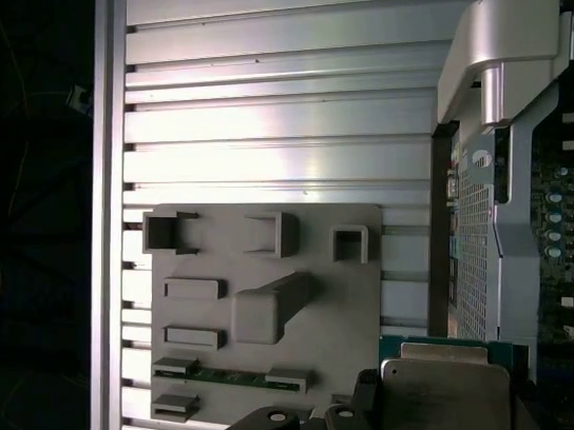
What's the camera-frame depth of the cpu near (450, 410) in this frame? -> approximately 0.134 metres
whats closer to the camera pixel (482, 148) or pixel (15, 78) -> pixel (482, 148)
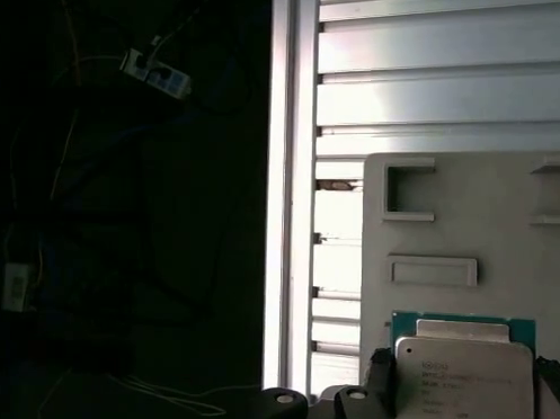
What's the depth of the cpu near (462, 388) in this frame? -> approximately 0.135 metres
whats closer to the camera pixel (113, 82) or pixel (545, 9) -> pixel (545, 9)
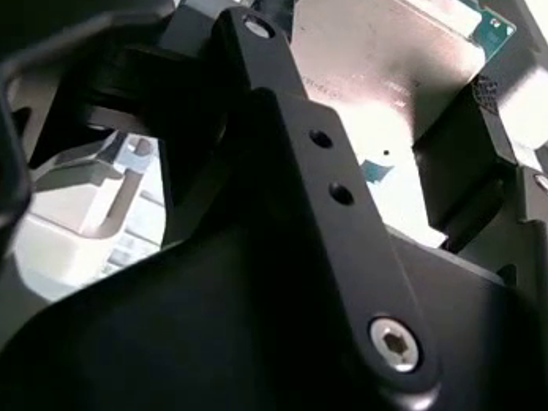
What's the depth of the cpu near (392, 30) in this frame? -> approximately 0.141 metres
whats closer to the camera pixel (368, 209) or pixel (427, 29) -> pixel (368, 209)
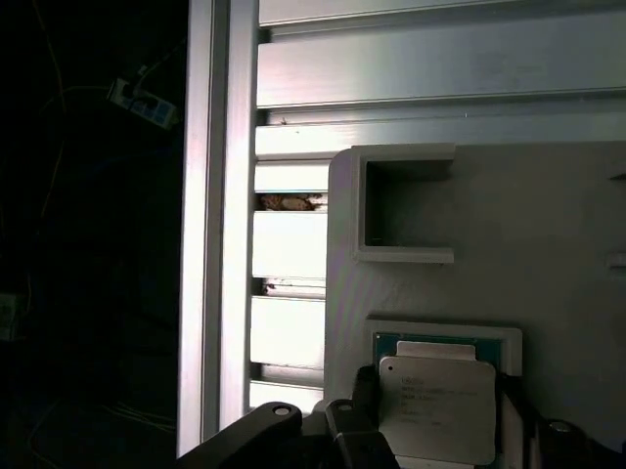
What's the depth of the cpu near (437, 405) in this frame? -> approximately 0.138 metres
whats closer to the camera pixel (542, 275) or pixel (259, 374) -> pixel (542, 275)
